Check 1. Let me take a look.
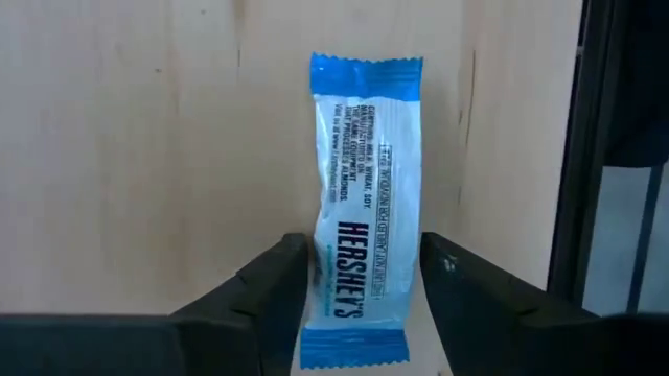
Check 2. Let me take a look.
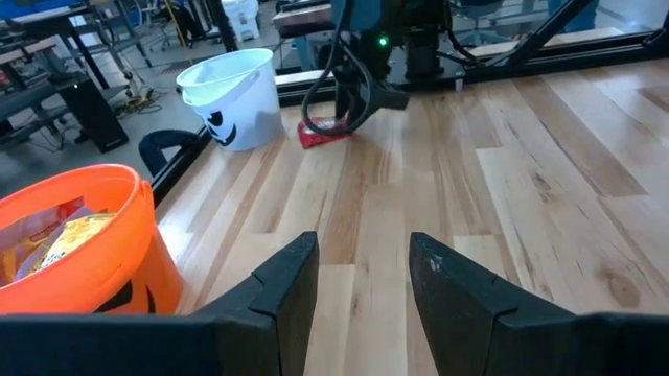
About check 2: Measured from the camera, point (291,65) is 2.088 metres away.
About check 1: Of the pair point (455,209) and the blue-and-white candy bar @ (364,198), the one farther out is point (455,209).
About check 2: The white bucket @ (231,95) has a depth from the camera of 0.456 metres.
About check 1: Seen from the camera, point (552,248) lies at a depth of 0.133 metres.
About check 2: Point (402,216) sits 0.343 metres from the camera.
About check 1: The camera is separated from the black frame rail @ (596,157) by 0.127 metres.
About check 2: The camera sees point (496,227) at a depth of 0.310 metres.
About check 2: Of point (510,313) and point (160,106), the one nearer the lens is point (510,313).
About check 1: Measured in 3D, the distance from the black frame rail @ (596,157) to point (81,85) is 0.166 metres.
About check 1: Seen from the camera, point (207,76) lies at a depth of 0.087 metres.
